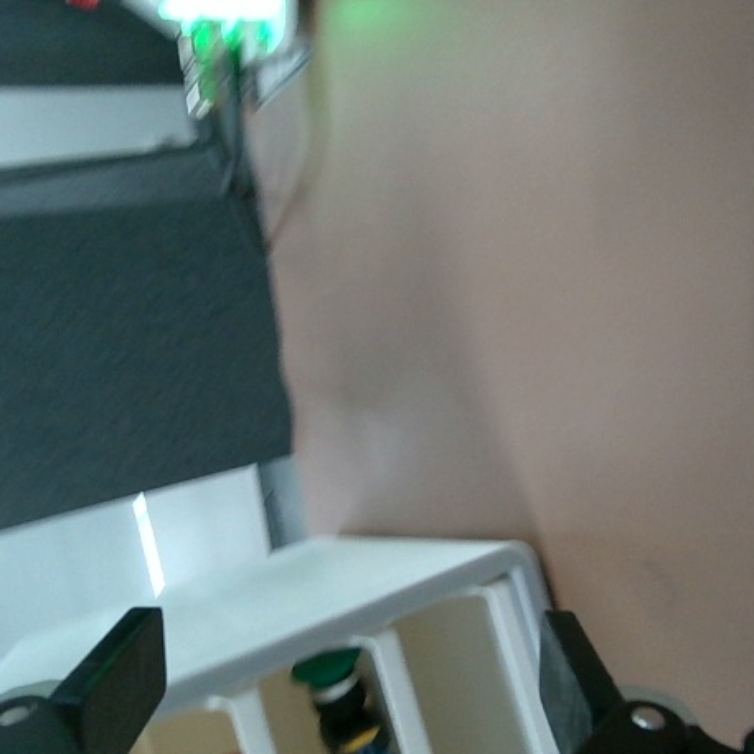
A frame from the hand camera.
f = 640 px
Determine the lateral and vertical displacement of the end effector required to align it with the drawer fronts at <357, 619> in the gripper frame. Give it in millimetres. The gripper should go 6 millimetres left and 43 millimetres down.
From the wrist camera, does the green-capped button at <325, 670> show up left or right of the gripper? Should be left.
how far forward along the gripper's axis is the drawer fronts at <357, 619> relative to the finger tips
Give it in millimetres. Something like 114 millimetres.
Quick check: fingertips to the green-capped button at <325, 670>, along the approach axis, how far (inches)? About 6.1 inches.
